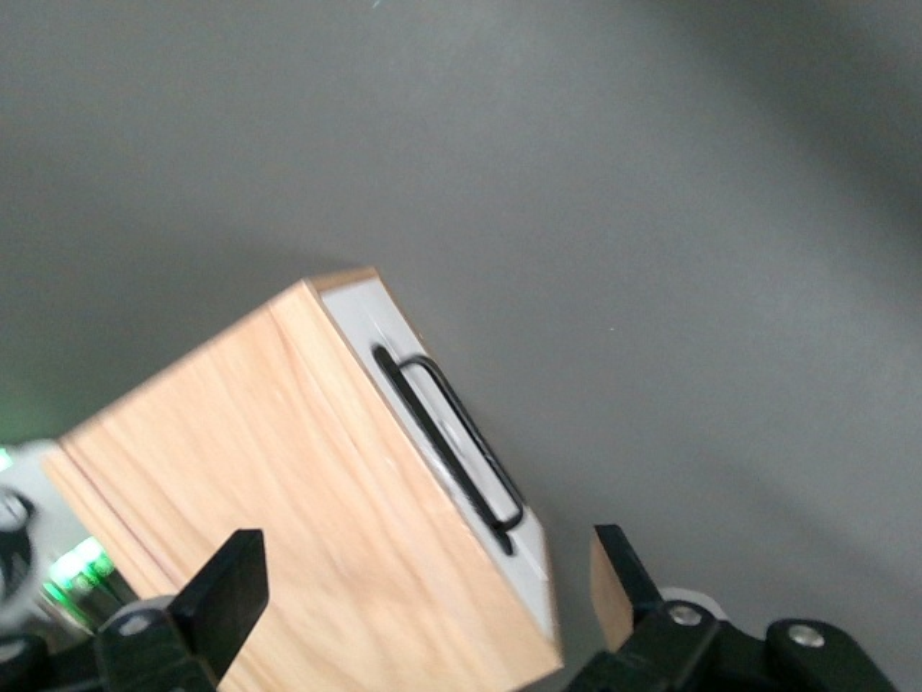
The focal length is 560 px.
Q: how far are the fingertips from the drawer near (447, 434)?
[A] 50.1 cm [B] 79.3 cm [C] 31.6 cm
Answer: C
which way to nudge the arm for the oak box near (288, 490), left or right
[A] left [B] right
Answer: A
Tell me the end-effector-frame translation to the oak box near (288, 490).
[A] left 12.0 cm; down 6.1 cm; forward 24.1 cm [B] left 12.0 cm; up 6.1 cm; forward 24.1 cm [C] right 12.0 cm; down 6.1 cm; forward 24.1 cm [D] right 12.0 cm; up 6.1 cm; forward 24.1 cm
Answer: A
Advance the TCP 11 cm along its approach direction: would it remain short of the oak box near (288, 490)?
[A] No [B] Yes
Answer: B
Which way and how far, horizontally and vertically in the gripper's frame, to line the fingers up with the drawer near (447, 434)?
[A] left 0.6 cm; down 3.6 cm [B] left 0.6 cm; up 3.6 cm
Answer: A
